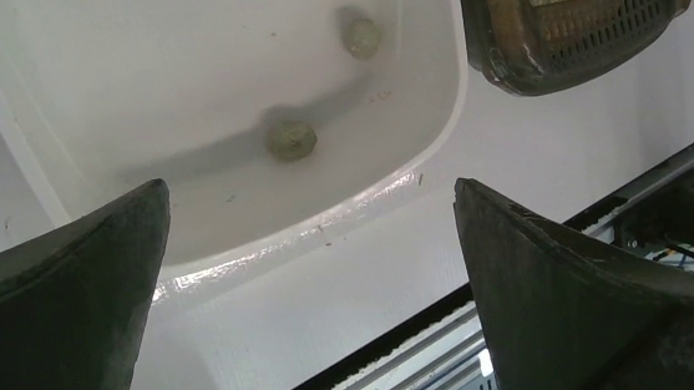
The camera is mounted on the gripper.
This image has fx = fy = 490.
Prompt: Which half of the picture (right or left) would you mask so that the part of the white tray @ (127, 67) disappears? Answer in JSON.
Response: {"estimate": "left"}

Prompt: Where, left or right, would the white tray @ (127, 67) be in a top-bottom flipped copy of the picture? Answer in JSON.
Response: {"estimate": "left"}

